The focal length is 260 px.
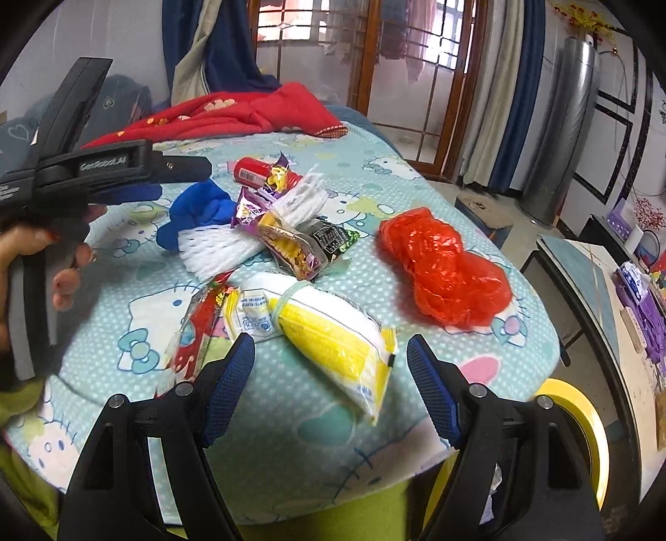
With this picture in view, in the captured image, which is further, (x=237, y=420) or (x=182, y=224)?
(x=182, y=224)

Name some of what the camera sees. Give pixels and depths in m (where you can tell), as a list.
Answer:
- red snack sachet [200,329]: 0.134 m
- tall silver cylinder [570,129]
- yellow bin [583,420]
- crumpled red plastic bag [446,271]: 0.153 m
- white foam net sleeve [225,248]
- bed cover [291,425]: 0.113 m

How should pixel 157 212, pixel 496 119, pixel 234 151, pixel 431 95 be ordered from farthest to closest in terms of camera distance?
pixel 431 95, pixel 496 119, pixel 234 151, pixel 157 212

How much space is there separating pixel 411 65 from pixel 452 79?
0.36 metres

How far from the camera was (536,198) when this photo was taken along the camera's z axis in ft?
5.12

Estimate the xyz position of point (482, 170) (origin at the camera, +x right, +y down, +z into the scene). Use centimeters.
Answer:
(116.8, -79.4, 161.2)

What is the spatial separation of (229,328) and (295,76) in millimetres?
1831

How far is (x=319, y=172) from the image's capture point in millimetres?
344

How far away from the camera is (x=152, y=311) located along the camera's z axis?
0.498 ft

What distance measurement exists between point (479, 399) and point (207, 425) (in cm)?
8.7

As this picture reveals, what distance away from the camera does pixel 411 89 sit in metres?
1.47

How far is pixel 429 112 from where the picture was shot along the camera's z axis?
1.60m

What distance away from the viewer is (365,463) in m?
0.10

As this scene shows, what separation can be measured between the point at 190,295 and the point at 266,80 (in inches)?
60.55

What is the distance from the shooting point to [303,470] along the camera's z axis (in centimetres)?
9.8

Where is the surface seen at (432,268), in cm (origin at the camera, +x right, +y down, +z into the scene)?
(6.6, -0.3, 15.6)

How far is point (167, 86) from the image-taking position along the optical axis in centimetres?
107.4

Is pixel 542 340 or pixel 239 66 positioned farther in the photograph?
pixel 239 66
